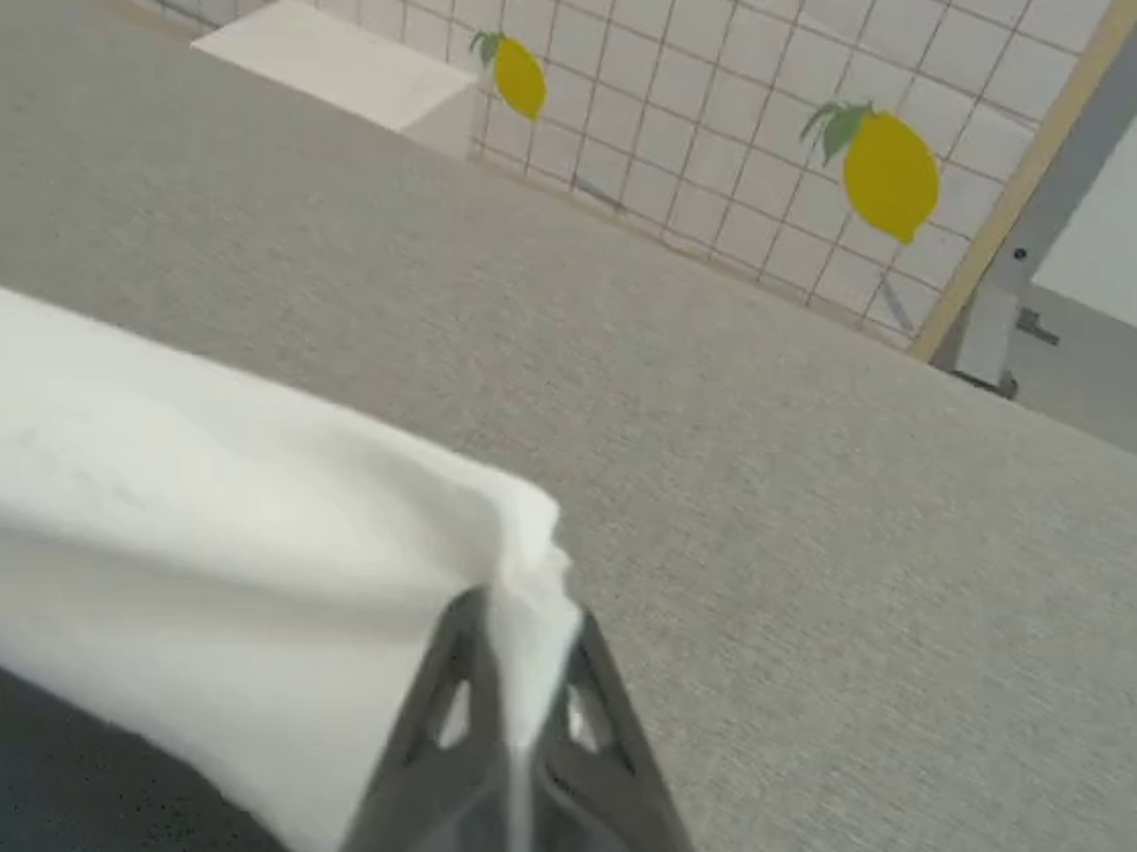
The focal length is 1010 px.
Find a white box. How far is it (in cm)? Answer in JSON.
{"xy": [363, 72], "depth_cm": 91.8}
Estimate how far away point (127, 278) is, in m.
0.328
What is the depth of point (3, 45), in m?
0.422
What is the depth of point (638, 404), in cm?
33.4
